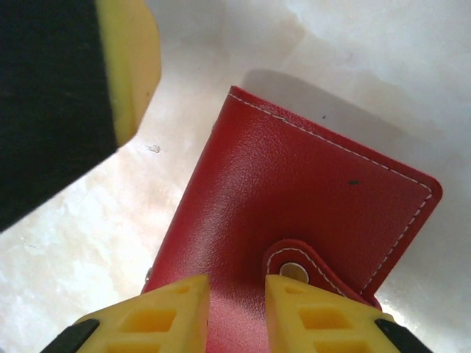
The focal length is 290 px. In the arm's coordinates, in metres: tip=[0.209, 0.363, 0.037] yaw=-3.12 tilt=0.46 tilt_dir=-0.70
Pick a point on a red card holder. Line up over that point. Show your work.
Red card holder: at (282, 191)
Spot straight below the gripper: (249, 272)
Error right in the picture ≈ 0.011 m
Error up in the picture ≈ 0.031 m
Picture right, in the arm's axes = (cos(yaw), sin(yaw)) = (cos(-3.12), sin(-3.12)) = (-1.000, -0.022)
Picture up, in the arm's axes = (-sin(yaw), cos(yaw)) = (0.022, -1.000)
Move = error right × picture right + error up × picture up = 0.011 × (-1.000, -0.022) + 0.031 × (0.022, -1.000) = (-0.010, -0.031) m
New position = tip + move = (0.209, 0.363) + (-0.010, -0.031) = (0.199, 0.332) m
Length of the move = √((-0.010)² + (-0.031)²) = 0.033 m
Already lined up (within 0.02 m)? 0.033 ≥ 0.02, so no
